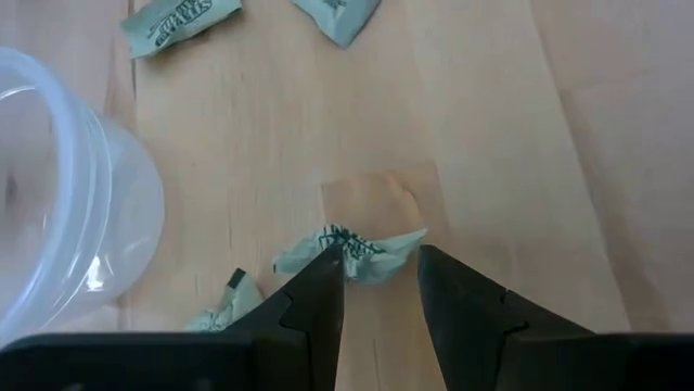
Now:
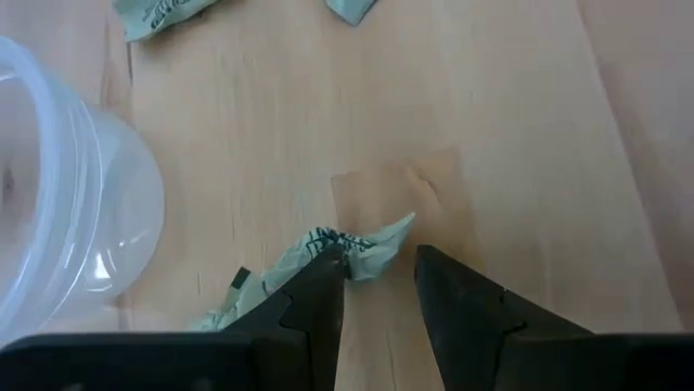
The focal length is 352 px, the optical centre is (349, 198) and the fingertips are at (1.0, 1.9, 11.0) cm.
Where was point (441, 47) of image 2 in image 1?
[421, 71]
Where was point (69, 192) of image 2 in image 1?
[86, 198]
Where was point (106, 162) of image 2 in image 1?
[115, 169]
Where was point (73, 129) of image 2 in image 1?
[88, 139]
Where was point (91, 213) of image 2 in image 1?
[100, 219]
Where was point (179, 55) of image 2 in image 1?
[181, 71]
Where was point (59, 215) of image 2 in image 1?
[76, 220]
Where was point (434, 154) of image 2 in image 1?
[413, 166]
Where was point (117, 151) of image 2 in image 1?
[121, 158]
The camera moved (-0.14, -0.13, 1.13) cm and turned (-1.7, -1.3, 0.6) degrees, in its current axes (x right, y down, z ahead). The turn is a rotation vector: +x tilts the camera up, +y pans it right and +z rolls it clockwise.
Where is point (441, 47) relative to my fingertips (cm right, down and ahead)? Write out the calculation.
Same point in image 1: (421, 71)
Lens distortion: small, but the parallax is too slight for a reliable depth
Depth by eye: about 11.6 cm
Right of the camera = (x - centre x) * depth / focal length = (441 - 349) * 11.6 / 352 = 3.0 cm
Down from the camera = (y - centre y) * depth / focal length = (47 - 198) * 11.6 / 352 = -5.0 cm
Offset = (right, down, depth) - fingertips = (3.0, -5.0, 11.6) - (1.0, 1.9, 11.0) = (2.0, -6.9, 0.6) cm
Would closing now pinch that exact spot? no
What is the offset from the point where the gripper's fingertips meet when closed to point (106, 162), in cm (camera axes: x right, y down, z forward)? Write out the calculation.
Same point in image 1: (115, 169)
Lens distortion: small
With the camera's turn undone = (115, 169) rotated by (1.7, 1.3, -0.6) degrees = (125, 161)
Parallax in x = 125 - 106 = 19 px
Pixels from centre = 125 - 349 = -224 px
Depth = (focal length * move right - pixels from centre * move ahead) / parallax = (352 * (-0.14) - (-224) * 1.13) / 19 = (-49.28 - (-253.12)) / 19 = 203.84 / 19 = 10.7 cm
Right of the camera = (x - centre x) * depth / focal length = (106 - 349) * 10.7 / 352 = -7.4 cm
Down from the camera = (y - centre y) * depth / focal length = (162 - 198) * 10.7 / 352 = -1.1 cm
Offset = (right, down, depth) - fingertips = (-7.4, -1.1, 10.7) - (1.0, 1.9, 11.0) = (-8.4, -3.0, -0.3) cm
Would closing now pinch that exact spot? no
